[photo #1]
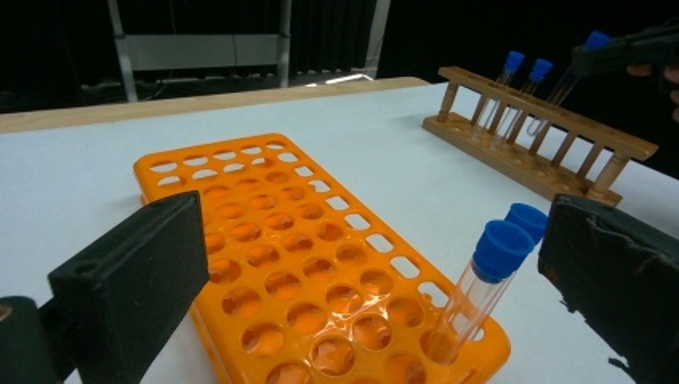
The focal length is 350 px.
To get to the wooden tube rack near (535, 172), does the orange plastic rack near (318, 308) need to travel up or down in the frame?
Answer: up
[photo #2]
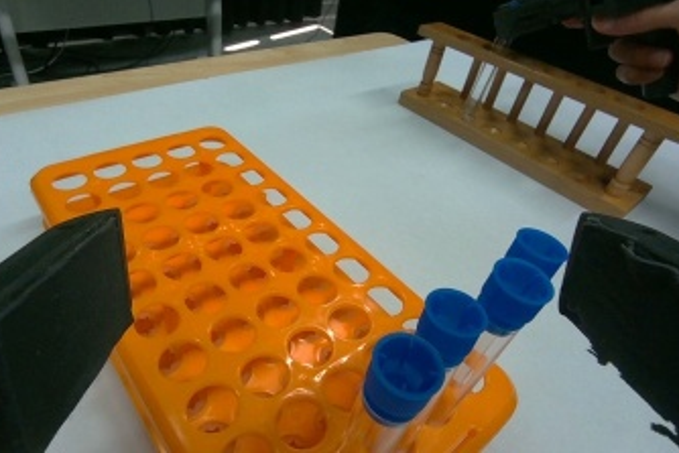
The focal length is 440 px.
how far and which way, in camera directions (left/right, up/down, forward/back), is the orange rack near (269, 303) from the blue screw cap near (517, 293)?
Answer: 7.2 cm to the left; 2.0 cm down; 8.0 cm forward
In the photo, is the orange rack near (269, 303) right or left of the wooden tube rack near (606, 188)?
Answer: left
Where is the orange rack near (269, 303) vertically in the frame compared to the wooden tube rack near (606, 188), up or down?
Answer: down
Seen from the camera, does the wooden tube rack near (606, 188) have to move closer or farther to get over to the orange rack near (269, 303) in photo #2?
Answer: closer
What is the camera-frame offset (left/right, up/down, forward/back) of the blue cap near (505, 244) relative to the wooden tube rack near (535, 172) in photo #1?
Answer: 17.2 cm to the left; 4.2 cm down; 28.4 cm back
